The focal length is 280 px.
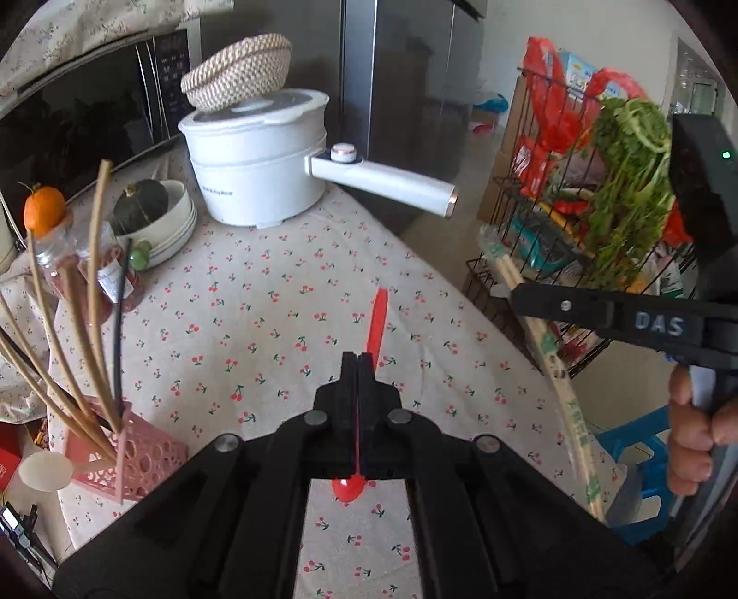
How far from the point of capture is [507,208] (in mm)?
452

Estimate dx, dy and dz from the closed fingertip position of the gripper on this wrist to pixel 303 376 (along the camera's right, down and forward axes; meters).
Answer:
(-0.053, 0.052, 0.139)

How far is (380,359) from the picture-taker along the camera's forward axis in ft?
0.938

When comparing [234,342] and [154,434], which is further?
[234,342]

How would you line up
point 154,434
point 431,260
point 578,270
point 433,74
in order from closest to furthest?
point 154,434 → point 578,270 → point 433,74 → point 431,260

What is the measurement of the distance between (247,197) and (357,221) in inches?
6.79

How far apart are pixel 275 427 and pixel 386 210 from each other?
24.67 inches

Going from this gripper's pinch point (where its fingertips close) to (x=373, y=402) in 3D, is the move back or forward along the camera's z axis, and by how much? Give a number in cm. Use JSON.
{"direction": "back", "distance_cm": 4.5}

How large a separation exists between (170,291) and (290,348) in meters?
0.198

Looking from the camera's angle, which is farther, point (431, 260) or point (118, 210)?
point (431, 260)

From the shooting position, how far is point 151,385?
242 millimetres

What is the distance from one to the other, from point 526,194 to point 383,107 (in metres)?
0.318

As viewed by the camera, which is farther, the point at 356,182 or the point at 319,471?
the point at 356,182

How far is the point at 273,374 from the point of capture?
270mm

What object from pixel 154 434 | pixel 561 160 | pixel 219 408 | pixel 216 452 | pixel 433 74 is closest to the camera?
pixel 216 452

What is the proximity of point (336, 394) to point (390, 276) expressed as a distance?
0.283 metres

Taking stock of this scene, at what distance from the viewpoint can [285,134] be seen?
315mm

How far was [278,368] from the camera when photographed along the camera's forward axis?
27.5 centimetres

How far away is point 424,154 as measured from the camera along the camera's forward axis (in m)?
0.753

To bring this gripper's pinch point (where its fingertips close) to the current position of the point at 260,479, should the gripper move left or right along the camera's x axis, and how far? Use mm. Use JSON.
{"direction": "left", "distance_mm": 22}

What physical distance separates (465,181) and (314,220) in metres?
1.093

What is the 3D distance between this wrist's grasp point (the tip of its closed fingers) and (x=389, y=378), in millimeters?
154

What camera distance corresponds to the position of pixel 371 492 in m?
0.195

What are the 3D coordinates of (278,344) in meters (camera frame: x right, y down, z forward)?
(-0.084, 0.059, 0.294)

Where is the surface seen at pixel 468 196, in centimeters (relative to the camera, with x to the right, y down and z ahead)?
(49.7, -41.5, 114.6)

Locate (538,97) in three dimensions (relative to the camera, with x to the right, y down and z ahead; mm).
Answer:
(238, -252, 249)

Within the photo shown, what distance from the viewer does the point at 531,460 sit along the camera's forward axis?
19.9 cm
